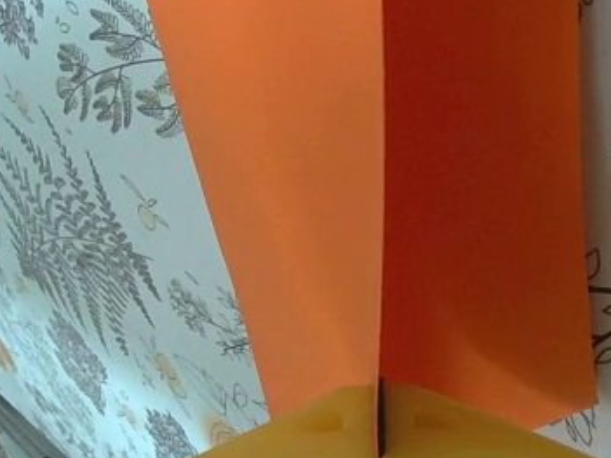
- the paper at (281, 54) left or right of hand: Left.
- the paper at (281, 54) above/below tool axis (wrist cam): Up by 4.1cm.
